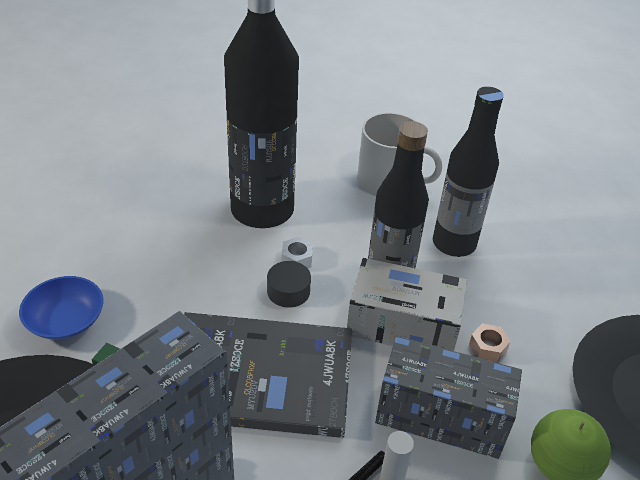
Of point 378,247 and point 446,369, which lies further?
point 378,247

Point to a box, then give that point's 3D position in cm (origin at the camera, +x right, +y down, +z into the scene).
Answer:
[449, 397], at (12.6, 15.4, 72.3)

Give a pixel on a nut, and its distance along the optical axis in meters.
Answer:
(298, 248), 0.960 meters

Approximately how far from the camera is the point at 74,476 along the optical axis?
0.45m

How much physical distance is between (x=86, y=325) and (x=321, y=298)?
0.28 metres

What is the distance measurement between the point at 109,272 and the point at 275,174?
241 mm

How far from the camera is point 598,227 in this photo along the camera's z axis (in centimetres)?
103.2

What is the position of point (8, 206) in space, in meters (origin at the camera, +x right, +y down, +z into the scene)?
(-0.422, -0.045, 1.004)

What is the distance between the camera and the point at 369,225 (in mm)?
1012

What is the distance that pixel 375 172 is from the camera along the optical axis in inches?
40.59

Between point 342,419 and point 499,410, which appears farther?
point 342,419

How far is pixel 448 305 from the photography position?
831mm

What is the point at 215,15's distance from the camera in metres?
1.43

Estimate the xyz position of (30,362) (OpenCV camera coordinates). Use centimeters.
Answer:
(-31.1, 13.2, 79.7)

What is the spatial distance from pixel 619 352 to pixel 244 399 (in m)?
0.44

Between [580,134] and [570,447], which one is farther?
[580,134]

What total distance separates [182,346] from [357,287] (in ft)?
1.19

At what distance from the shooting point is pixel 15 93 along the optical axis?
1201 millimetres

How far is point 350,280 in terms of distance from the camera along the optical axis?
3.070 ft
